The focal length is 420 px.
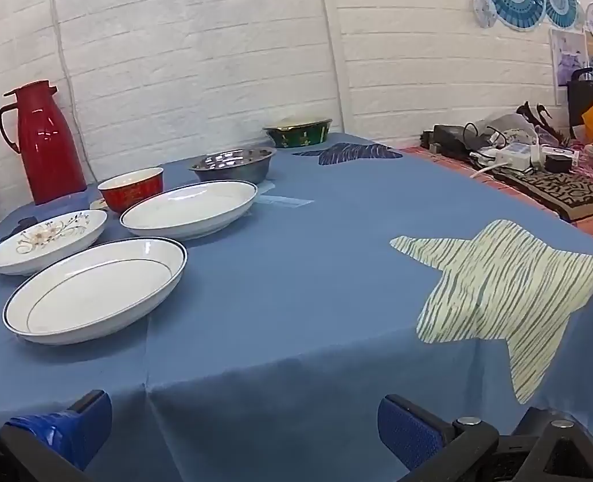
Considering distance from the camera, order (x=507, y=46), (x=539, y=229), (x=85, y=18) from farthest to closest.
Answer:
(x=507, y=46), (x=85, y=18), (x=539, y=229)

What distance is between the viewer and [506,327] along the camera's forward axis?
0.292 m

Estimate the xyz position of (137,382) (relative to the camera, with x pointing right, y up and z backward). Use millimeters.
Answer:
(-101, -90, -250)

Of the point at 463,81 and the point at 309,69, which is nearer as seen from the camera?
the point at 309,69

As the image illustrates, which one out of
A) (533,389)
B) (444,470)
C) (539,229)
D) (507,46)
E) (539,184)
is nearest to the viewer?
(444,470)

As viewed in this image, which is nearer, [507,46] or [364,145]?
[364,145]

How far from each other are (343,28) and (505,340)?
3.189 feet

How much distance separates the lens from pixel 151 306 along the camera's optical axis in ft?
1.019

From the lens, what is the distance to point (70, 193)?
89.1cm

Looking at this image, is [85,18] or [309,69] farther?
[309,69]

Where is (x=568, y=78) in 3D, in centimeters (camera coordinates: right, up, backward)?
(100.9, 62.1, -126.2)

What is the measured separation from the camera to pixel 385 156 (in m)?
0.750

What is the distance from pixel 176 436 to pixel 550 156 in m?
1.023

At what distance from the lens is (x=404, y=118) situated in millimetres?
1161

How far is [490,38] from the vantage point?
1.141m

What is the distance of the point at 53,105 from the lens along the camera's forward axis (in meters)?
0.851

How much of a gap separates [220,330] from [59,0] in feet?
3.266

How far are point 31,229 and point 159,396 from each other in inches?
17.77

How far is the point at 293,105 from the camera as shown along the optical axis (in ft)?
3.529

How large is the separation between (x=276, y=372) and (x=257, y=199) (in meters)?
0.364

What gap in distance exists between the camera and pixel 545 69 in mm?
1226

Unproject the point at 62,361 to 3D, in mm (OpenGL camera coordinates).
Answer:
(-177, -89, -280)

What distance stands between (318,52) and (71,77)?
2.044 feet
